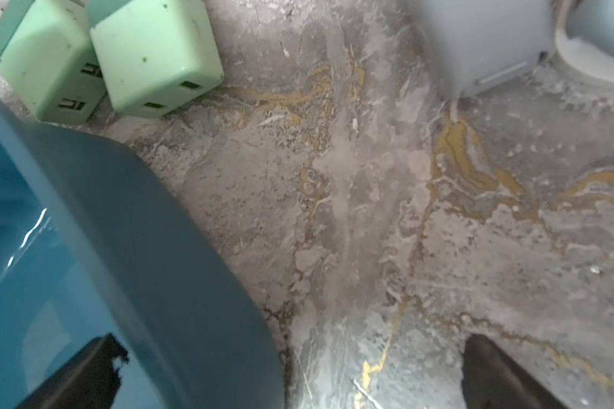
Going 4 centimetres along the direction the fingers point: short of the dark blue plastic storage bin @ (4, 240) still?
Yes
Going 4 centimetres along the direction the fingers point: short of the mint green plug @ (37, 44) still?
Yes
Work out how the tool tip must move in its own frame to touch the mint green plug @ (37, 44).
The fingertips will meet the mint green plug @ (37, 44) after a gripper-frame move of 10.6 centimetres to the left, 5.7 centimetres up and 8.9 centimetres forward.
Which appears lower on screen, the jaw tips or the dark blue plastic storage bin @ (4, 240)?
In the photo, the jaw tips appear lower than the dark blue plastic storage bin @ (4, 240).
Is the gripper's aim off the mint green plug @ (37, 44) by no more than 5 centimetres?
No
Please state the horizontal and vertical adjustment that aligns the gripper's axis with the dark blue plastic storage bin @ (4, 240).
Move the gripper 13.8 centimetres to the left and 2.5 centimetres down.
